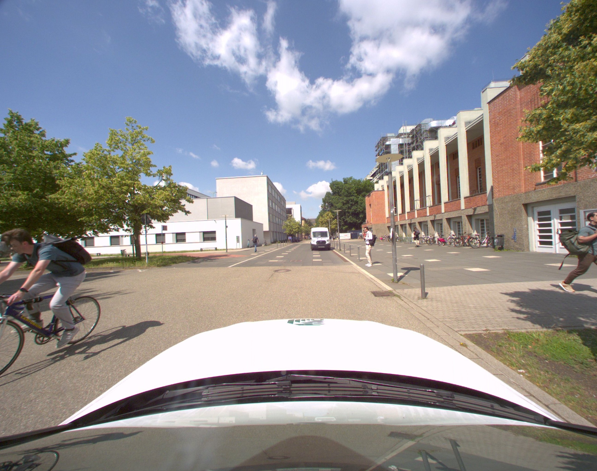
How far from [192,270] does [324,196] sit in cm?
6898

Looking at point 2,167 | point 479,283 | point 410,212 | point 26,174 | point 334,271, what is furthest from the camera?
point 410,212

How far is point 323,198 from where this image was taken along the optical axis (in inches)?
3070

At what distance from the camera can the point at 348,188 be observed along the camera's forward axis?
69.0 meters

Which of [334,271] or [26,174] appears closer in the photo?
[334,271]

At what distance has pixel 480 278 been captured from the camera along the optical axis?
6.47m

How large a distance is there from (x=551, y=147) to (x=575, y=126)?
1.02 feet

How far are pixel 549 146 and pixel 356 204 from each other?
221ft

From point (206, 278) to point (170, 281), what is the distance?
3.96 feet

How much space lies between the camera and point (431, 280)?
6.71 meters

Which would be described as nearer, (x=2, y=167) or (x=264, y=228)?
(x=2, y=167)

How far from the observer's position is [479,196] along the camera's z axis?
691 inches

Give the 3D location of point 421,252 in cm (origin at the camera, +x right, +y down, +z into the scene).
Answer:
(788, 119, 1479)

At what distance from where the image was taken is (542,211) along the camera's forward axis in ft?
36.1

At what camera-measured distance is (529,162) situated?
252 cm

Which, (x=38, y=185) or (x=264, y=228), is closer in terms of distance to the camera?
(x=38, y=185)

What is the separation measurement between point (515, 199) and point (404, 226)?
71.3ft

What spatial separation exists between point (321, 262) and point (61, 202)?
15.9 m

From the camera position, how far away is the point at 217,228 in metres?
33.1

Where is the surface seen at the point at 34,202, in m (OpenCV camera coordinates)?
(-15.12, -1.78, 12.62)

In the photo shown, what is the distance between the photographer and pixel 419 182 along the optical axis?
32.5m

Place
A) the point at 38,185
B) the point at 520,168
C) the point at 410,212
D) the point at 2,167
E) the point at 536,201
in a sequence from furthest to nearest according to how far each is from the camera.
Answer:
1. the point at 410,212
2. the point at 38,185
3. the point at 2,167
4. the point at 536,201
5. the point at 520,168

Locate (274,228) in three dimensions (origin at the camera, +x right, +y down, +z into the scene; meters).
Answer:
(-7.49, -1.43, 59.82)
